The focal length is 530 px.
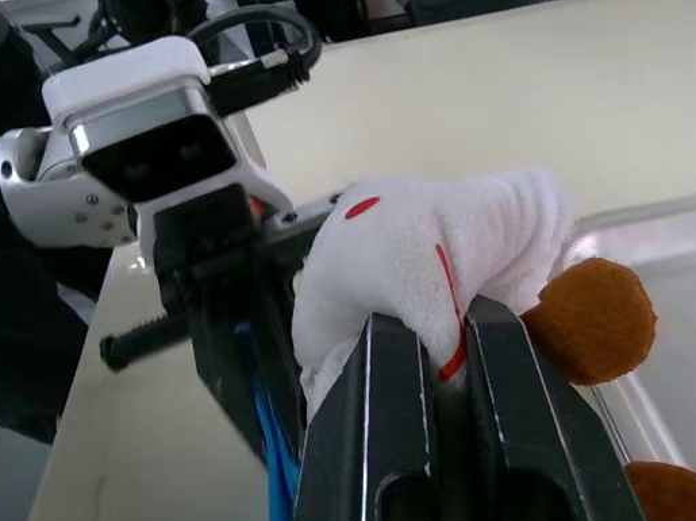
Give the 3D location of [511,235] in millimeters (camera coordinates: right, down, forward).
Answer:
(30, -5, 96)

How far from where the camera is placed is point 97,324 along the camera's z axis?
0.339 metres

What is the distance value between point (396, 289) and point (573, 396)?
2.9 centimetres

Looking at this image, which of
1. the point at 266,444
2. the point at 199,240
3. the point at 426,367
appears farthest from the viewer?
the point at 199,240

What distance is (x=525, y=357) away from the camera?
72mm

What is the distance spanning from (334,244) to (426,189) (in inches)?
0.77

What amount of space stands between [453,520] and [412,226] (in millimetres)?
44

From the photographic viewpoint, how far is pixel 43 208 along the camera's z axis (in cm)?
25.4

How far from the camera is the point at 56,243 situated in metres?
0.270

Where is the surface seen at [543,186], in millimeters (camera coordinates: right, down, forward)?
(39, -15, 103)

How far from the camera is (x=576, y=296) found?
77 millimetres

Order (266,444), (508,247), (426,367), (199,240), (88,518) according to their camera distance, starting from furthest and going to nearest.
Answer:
1. (88,518)
2. (199,240)
3. (266,444)
4. (508,247)
5. (426,367)

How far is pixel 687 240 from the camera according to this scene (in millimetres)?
273

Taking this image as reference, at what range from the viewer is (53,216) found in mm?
258

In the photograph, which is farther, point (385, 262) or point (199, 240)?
point (199, 240)

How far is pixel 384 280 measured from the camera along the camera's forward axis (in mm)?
82

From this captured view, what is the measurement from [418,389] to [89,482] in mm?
246

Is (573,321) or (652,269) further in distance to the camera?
(652,269)

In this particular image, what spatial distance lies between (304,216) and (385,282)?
121 millimetres

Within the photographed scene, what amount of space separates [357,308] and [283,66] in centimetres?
11.9

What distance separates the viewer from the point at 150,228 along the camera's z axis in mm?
198

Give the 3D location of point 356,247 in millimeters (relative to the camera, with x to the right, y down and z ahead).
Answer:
(1, -2, 89)
